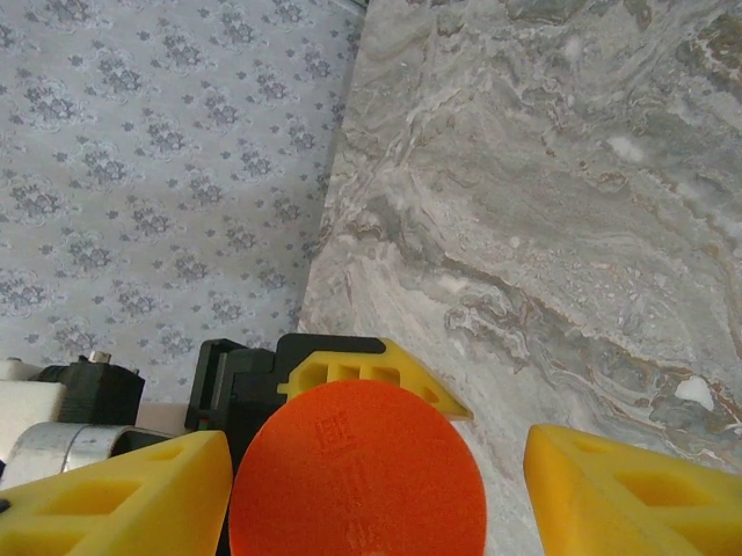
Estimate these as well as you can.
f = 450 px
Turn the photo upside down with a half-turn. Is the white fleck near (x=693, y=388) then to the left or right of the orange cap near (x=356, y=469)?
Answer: left
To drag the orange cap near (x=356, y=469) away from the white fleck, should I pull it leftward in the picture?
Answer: yes
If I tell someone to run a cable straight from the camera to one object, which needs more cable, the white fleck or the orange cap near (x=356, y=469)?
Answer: the white fleck
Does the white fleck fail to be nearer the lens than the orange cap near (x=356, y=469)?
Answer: yes
